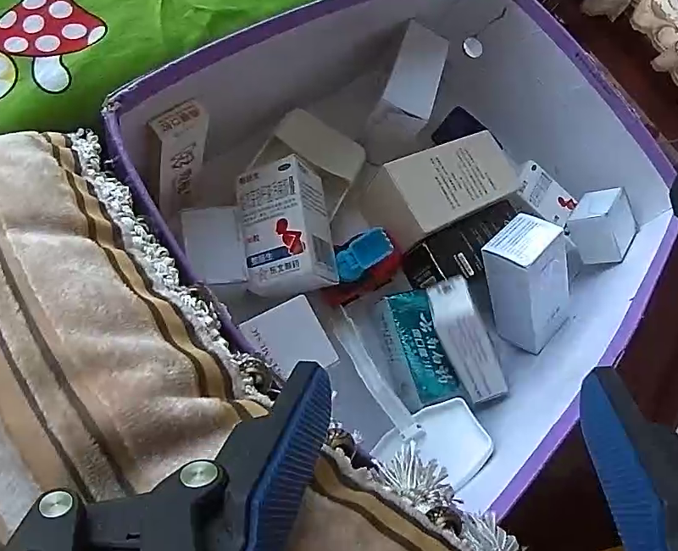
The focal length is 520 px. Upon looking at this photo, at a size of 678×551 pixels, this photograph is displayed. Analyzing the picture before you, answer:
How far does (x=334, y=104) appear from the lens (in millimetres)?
366

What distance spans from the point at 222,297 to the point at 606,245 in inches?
10.48

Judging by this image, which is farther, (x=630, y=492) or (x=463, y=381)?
(x=463, y=381)

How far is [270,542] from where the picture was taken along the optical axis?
0.073 metres

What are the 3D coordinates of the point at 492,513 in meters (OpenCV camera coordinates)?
(0.060, 0.102, 0.199)

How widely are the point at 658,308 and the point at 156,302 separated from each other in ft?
4.144

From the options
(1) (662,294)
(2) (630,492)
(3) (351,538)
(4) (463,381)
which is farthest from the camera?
(1) (662,294)

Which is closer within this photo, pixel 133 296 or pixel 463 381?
pixel 133 296

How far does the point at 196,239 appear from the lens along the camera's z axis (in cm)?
26.9

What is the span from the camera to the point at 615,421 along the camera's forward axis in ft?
0.289

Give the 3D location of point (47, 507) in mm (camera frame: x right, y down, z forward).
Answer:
(-50, 38, 70)

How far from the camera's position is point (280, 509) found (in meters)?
0.081

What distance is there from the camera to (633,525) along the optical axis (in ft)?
0.236

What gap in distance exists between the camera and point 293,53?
0.925 feet

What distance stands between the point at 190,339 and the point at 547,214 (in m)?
0.300

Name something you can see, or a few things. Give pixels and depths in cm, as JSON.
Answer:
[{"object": "striped beige cushion", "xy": [39, 330], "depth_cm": 10.5}, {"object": "teal packet", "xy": [420, 351], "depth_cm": 29.8}, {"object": "purple box", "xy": [632, 321], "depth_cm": 25.6}, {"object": "white plastic scoop", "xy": [437, 440], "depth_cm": 26.9}]

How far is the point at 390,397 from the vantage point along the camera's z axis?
0.927 feet
